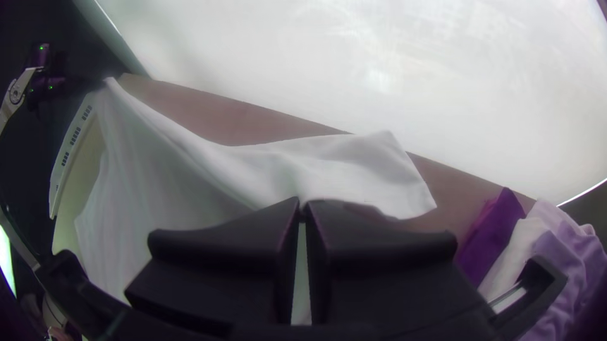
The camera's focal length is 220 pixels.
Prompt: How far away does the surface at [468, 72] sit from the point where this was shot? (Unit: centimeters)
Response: Its depth is about 27.9cm.

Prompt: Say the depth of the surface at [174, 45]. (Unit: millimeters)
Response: Depth: 606mm.

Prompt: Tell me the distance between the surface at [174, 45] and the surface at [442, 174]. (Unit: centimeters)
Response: Straight line: 82.7cm.

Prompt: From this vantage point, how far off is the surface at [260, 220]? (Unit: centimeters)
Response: Roughly 6.3cm.

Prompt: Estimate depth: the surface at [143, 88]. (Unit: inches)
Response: It's about 16.8in away.

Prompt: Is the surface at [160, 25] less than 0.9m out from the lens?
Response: yes

